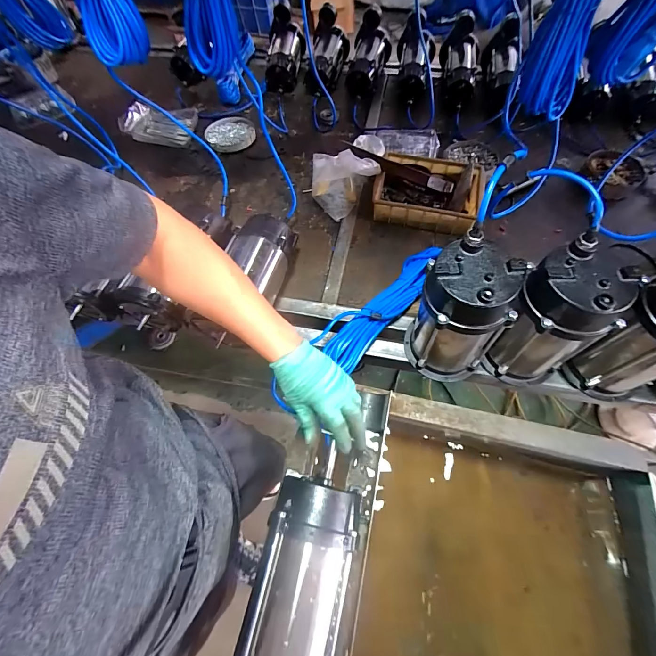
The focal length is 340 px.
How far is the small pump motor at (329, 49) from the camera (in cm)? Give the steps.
Opposite edges: (332, 5), (313, 95)
Actual size ≈ 29.5 cm
Size in the image = √((332 − 313)² + (95 − 5)²) = 92 px
Depth = focal length × actual size / size in the image = 340 × 29.5 / 92 = 109.0 cm
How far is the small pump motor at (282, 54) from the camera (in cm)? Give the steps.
Opposite edges: (285, 3), (275, 93)
Actual size ≈ 29.5 cm
Size in the image = √((285 − 275)² + (93 − 3)²) = 91 px
Depth = focal length × actual size / size in the image = 340 × 29.5 / 91 = 110.2 cm
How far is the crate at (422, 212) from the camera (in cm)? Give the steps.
Opposite edges: (373, 182), (481, 201)
Actual size ≈ 26.4 cm
Size in the image = √((481 − 373)² + (201 − 182)²) = 110 px
Depth = focal length × actual size / size in the image = 340 × 26.4 / 110 = 81.6 cm
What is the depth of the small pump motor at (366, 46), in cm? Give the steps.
Opposite edges: (376, 5), (353, 97)
Actual size ≈ 29.6 cm
Size in the image = √((376 − 353)² + (97 − 5)²) = 95 px
Depth = focal length × actual size / size in the image = 340 × 29.6 / 95 = 105.9 cm
